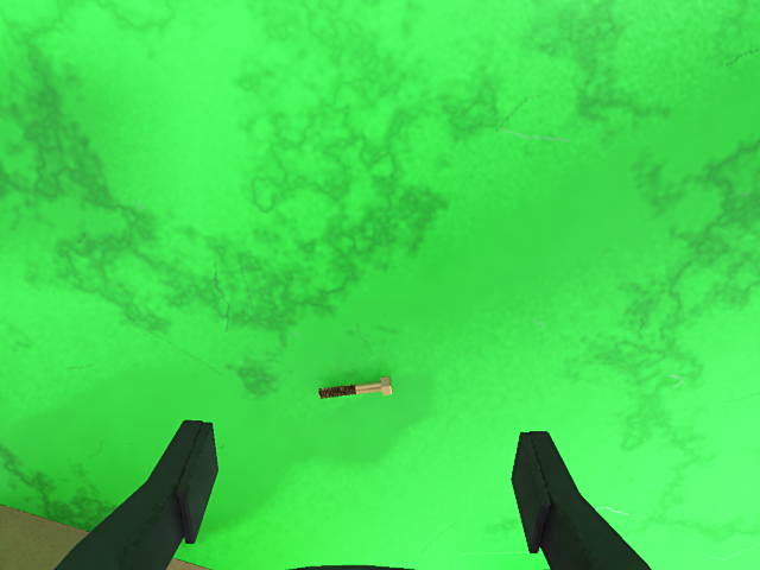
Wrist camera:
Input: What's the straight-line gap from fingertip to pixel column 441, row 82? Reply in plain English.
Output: I estimate 7.9 cm.
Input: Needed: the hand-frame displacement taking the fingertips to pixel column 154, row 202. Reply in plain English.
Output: Approximately 5.0 cm to the left, 4.2 cm up and 3.7 cm forward.
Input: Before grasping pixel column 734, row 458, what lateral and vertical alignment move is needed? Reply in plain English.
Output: Shift 10.5 cm to the right and 3.4 cm down.
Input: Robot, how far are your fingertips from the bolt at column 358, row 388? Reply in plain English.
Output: Approximately 3.3 cm.
